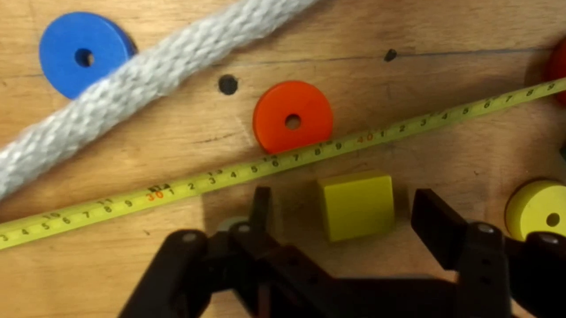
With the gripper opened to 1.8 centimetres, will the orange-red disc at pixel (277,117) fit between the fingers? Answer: No.
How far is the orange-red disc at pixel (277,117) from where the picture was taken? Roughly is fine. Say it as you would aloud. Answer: Fourteen centimetres.
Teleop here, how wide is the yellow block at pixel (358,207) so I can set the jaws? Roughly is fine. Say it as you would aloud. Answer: Three centimetres.
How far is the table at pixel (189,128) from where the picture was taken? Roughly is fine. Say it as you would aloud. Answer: Fifteen centimetres.
